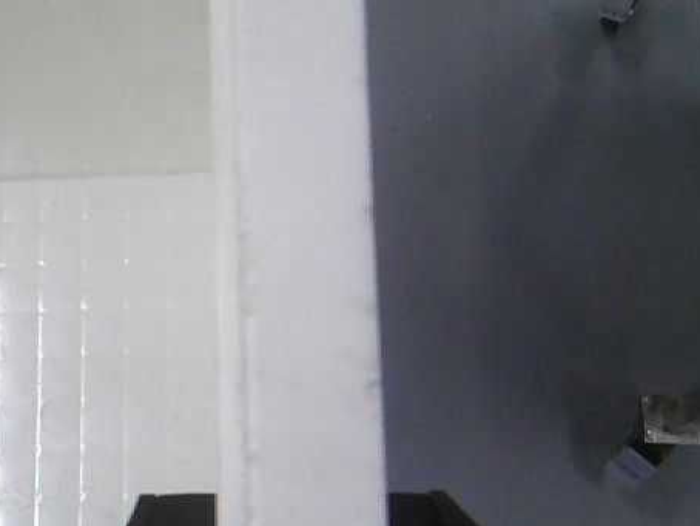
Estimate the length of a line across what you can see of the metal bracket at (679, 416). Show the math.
Physical size ≈ 6.6 cm
Opposite edges: (678, 445), (680, 397)
Apparent size = sqrt((680 - 678)^2 + (445 - 397)^2) = 48 px
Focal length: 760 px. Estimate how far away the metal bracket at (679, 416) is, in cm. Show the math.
Distance = focal length * physical size / apparent size = 760 * 6.6 / 48 = 104.5 cm
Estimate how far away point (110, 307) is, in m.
0.308
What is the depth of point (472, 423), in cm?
119.7
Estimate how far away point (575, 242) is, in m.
1.229
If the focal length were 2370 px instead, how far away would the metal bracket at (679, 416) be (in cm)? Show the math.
Distance = focal length * physical size / apparent size = 2370 * 6.6 / 48 = 325.9 cm
